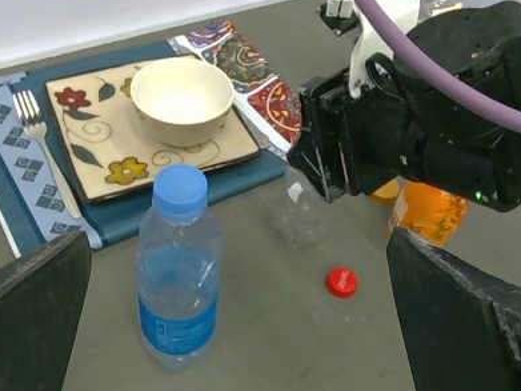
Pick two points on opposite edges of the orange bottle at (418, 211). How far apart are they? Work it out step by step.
Actual size ≈ 6.3 cm
Edge pixels: (396, 203), (457, 226)
Apparent size = √((457 − 396)² + (226 − 203)²) = 65 px
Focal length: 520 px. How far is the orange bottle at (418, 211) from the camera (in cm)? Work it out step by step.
Depth = focal length × actual size / apparent size = 520 × 6.3 / 65 = 50.4 cm
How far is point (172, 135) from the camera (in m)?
0.575
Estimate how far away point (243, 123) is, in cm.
63.7
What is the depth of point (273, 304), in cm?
50.4
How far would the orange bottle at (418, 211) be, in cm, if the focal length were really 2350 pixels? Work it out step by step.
Depth = focal length × actual size / apparent size = 2350 × 6.3 / 65 = 227.8 cm
